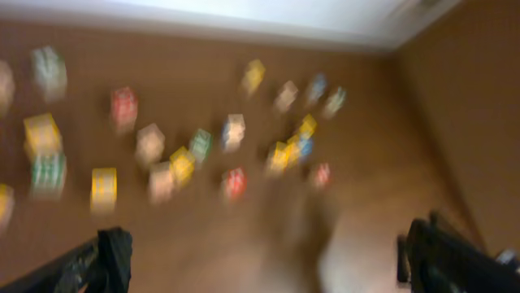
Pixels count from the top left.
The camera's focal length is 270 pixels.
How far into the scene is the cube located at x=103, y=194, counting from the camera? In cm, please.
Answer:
38.6cm from the camera.
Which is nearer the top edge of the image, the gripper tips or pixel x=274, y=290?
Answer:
The gripper tips are closer to the top edge than pixel x=274, y=290.
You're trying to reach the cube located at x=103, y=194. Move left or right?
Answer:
Going by the photo, left.
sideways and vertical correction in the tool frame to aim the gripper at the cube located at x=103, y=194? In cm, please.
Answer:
Go 23.1cm left and 16.1cm down.
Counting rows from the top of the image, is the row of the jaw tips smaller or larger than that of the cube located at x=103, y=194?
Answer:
The row number is larger for the jaw tips.
